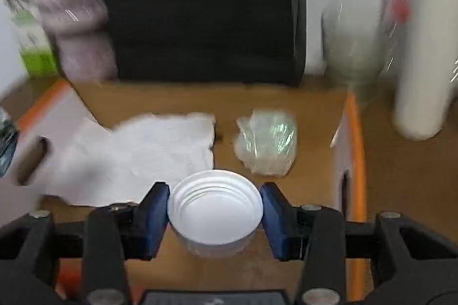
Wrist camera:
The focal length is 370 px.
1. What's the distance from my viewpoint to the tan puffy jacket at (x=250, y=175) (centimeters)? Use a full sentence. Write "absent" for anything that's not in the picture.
absent
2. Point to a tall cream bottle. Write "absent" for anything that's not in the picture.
(x=431, y=55)
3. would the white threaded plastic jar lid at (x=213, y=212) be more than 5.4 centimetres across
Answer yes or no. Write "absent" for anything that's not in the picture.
no
